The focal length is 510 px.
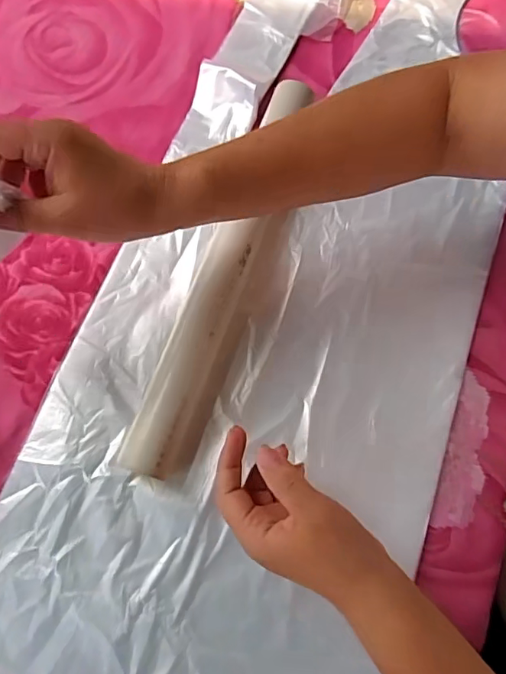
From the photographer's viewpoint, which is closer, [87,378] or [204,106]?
[87,378]

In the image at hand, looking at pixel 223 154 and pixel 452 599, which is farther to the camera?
pixel 452 599

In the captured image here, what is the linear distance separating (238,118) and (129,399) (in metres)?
0.273

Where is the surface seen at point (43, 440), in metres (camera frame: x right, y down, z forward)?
(-0.161, 0.080, 0.395)

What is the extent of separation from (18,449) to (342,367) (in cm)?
26.4

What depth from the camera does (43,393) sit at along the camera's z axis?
411 millimetres

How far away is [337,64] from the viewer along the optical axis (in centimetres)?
51.1

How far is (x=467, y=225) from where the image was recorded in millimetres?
454

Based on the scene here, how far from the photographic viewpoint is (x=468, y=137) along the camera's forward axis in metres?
0.320

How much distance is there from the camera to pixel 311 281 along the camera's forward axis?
443mm

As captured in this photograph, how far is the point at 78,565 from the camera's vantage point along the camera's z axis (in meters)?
0.374

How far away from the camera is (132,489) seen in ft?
1.279

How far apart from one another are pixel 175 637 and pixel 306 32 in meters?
0.553

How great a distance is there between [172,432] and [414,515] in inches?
7.63

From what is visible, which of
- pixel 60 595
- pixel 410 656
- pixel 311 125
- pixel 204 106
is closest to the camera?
pixel 410 656

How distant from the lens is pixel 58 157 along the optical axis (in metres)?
0.288

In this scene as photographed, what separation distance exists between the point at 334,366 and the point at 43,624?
0.286m

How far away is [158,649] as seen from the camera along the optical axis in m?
0.357

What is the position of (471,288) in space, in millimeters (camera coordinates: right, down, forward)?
(187, -42, 440)

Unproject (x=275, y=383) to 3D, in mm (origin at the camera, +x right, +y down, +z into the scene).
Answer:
(18, 38, 418)

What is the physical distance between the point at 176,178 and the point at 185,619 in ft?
0.993

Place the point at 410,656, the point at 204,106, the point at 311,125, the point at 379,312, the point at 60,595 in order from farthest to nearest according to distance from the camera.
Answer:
the point at 204,106
the point at 379,312
the point at 60,595
the point at 311,125
the point at 410,656

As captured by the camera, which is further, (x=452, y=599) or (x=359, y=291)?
(x=359, y=291)
